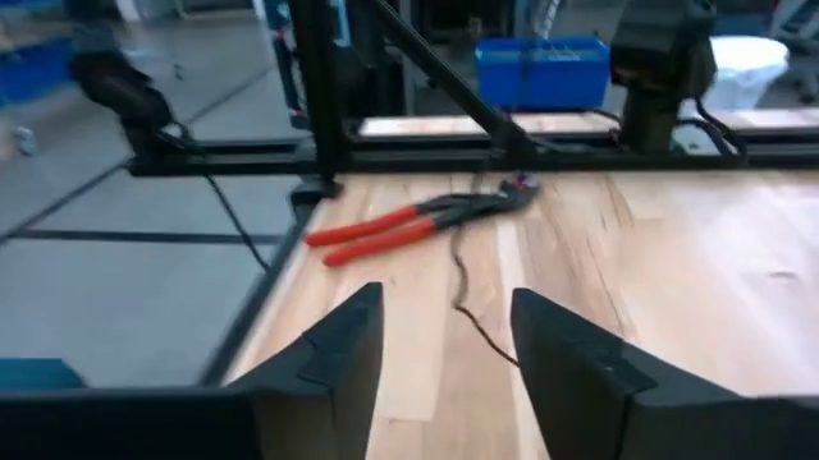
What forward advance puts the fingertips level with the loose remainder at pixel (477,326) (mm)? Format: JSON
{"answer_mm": 156}
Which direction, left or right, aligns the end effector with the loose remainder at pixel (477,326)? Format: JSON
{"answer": "right"}
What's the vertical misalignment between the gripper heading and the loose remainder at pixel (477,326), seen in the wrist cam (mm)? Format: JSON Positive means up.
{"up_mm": -110}
